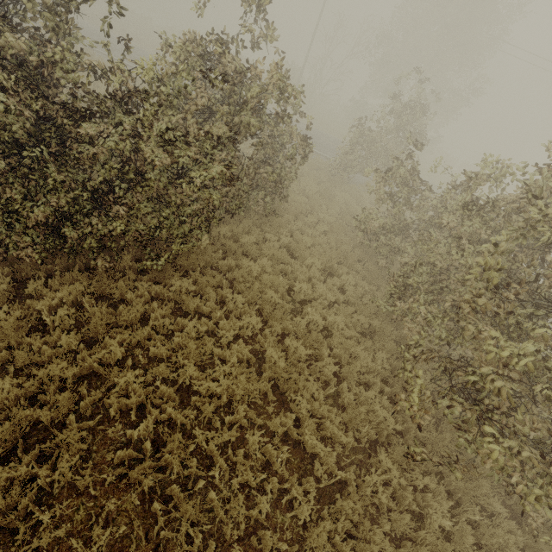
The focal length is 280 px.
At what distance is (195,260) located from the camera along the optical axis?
750cm

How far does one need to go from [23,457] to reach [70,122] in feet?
17.5

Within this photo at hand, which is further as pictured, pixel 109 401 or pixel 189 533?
pixel 109 401

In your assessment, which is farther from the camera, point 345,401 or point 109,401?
point 345,401

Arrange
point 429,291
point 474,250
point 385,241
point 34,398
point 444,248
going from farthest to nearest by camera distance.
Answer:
point 385,241, point 429,291, point 444,248, point 474,250, point 34,398

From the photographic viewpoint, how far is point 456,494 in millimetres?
5535

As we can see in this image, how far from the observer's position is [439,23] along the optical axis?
23.1m

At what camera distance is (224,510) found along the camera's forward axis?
4.30m

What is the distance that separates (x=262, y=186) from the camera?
1022 centimetres

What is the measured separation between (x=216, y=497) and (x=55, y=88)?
8106 mm

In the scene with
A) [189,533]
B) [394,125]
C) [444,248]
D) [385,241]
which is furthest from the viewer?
[394,125]

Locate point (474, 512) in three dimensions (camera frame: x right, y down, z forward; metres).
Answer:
(3.68, 4.38, 5.11)

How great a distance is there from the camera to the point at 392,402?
6762mm

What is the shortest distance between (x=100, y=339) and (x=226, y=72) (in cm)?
646

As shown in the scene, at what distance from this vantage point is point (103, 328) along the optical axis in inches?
213

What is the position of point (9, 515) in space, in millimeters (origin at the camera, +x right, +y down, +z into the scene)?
(-3378, 3028, 3492)

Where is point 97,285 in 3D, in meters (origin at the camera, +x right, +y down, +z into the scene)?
(-3.91, 0.22, 6.06)

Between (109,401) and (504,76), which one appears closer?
(109,401)

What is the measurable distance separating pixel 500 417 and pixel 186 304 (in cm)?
619

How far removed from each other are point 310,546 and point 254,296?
194 inches

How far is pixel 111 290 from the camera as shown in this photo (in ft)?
20.1

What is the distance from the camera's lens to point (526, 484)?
13.0 feet
